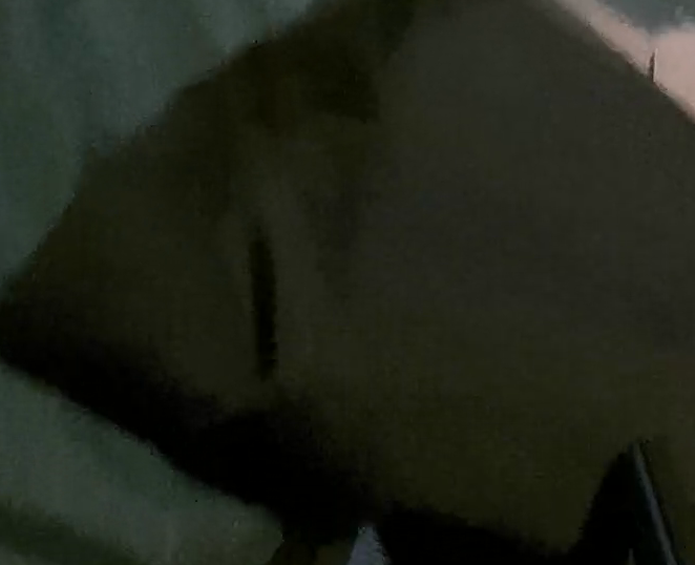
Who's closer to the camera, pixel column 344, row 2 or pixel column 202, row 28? pixel column 202, row 28
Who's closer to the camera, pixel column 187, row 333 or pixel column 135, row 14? pixel column 187, row 333
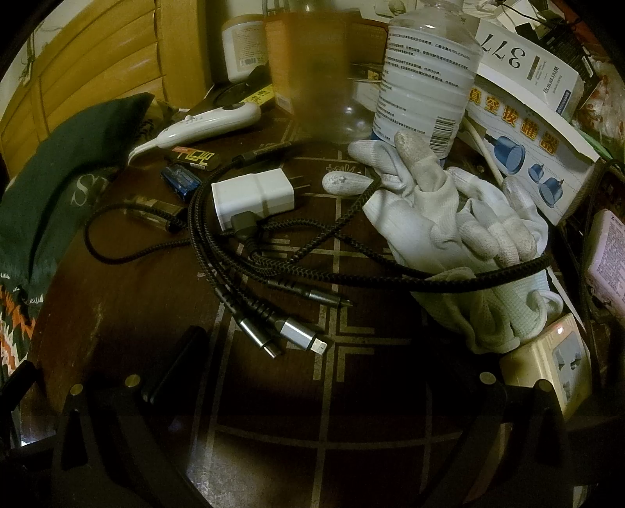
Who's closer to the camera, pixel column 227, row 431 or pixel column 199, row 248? pixel column 227, row 431
